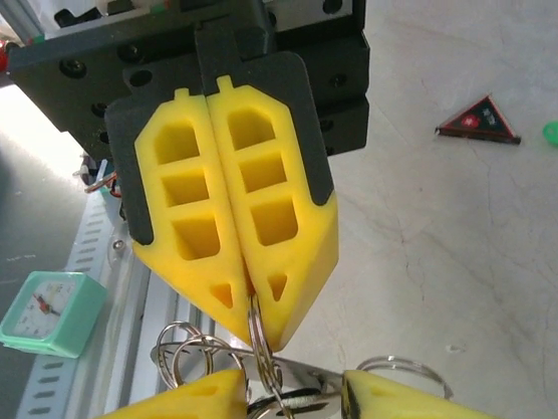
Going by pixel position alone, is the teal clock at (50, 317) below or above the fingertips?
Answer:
Above
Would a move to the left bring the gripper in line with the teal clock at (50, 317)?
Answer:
Yep
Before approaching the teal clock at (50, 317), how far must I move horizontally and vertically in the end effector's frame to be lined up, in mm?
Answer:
Left: 184 mm; down: 111 mm
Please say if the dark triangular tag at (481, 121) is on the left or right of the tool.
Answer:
Right
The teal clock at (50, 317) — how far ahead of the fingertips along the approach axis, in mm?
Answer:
175 mm
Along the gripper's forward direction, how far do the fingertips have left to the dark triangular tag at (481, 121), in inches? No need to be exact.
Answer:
12 in
